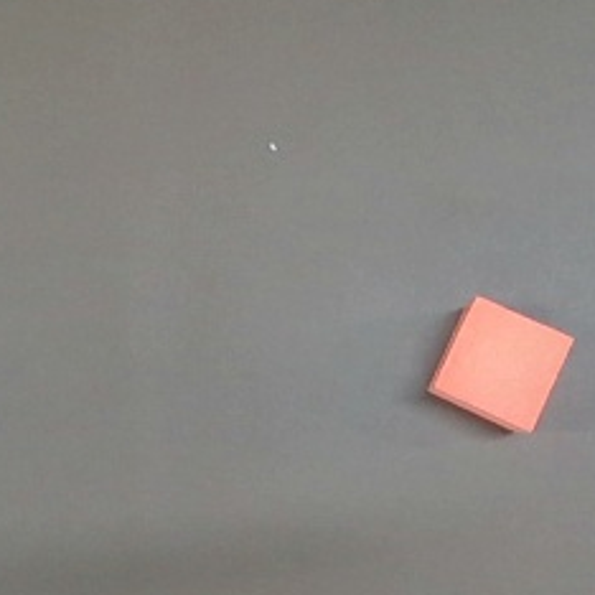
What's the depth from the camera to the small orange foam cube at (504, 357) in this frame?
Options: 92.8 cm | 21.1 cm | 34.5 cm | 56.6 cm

56.6 cm

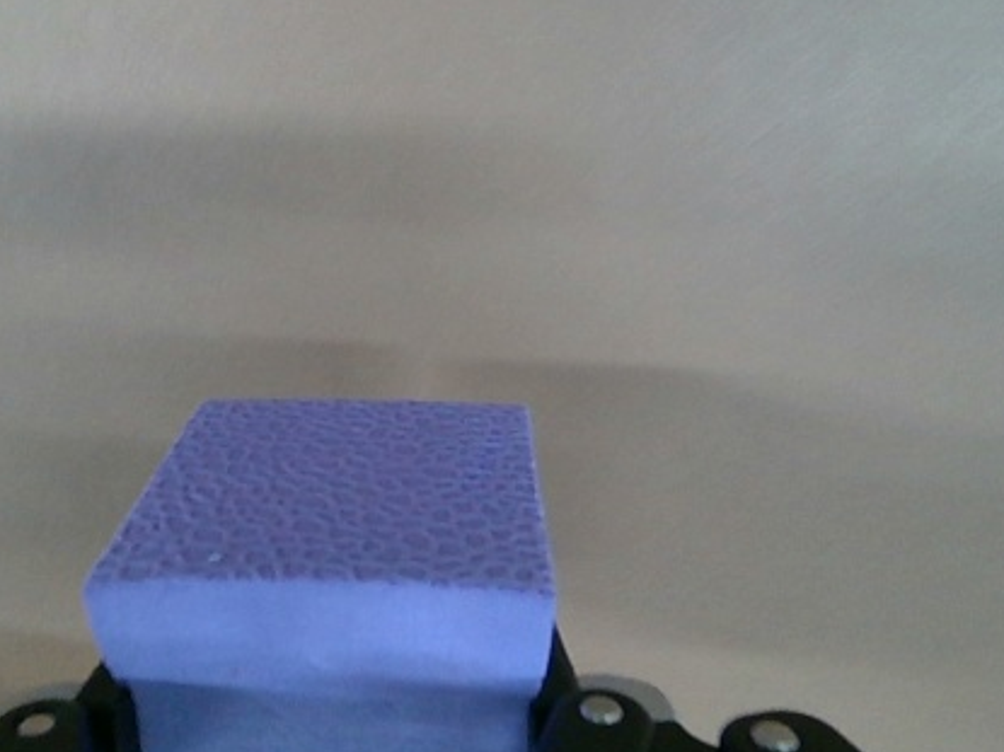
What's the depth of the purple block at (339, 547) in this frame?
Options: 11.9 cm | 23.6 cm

11.9 cm

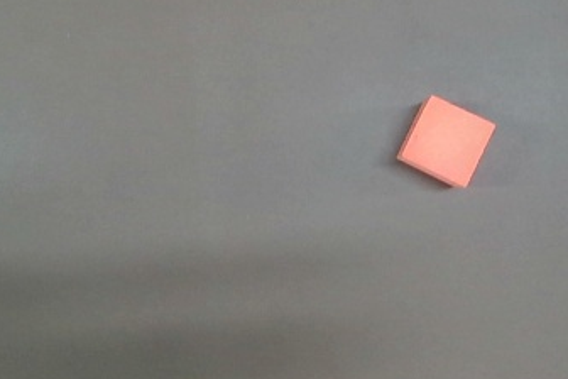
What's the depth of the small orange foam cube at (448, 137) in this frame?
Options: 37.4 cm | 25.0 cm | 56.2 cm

56.2 cm

